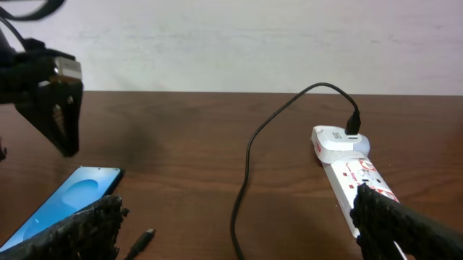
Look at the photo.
<question>Which side of the image is free of the phone, right or left?</question>
<answer>Right.</answer>
<question>Panning a tight window horizontally from the black plug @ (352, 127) toward the phone: is that a pan to the right or left?</question>
<answer>Left.</answer>
<question>To make the centring error on the black plug worse, should the camera be rotated right or left?</question>
<answer>Left.</answer>
<question>With y pointing up, when moving the mouse from the black plug to the phone, is the vertical offset positive or negative?</question>
<answer>Negative.</answer>
<question>Rotate this image 180 degrees: would the black plug then appear lower than the phone?</question>
<answer>Yes.</answer>
